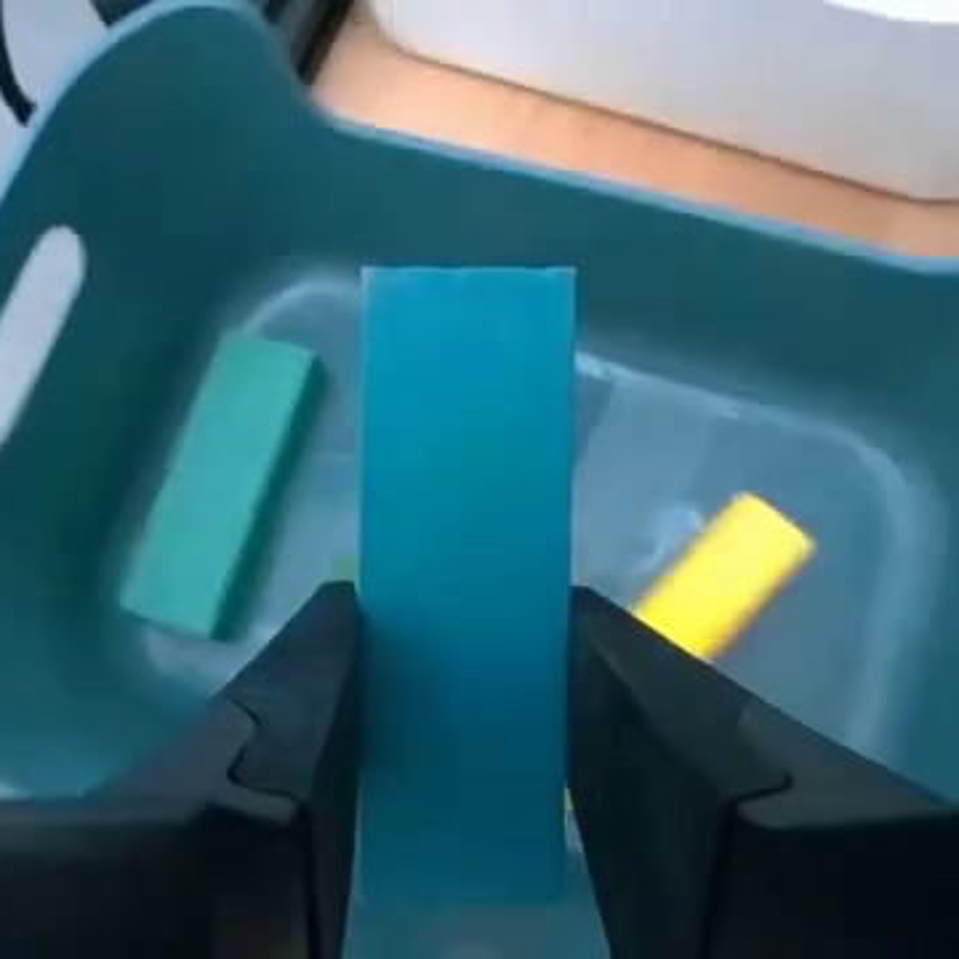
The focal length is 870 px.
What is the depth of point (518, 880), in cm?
9.3
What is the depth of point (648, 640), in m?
0.087
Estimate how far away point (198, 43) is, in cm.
16.5
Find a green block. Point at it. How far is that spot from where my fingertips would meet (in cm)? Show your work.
Where the fingertips would meet: at (462, 639), depth ≈ 11.0 cm
Green block: at (254, 403), depth ≈ 20.7 cm
Forward = object depth - fingertip depth = 20.7 - 11.0 = 9.7 cm
Right of the fingertips ≈ -4.1 cm
Down from the fingertips ≈ -3.9 cm
Total distance = sqrt(forward^2 + right^2 + down^2) = sqrt(9.7^2 + (-4.1)^2 + (-3.9)^2) = 11.2 cm
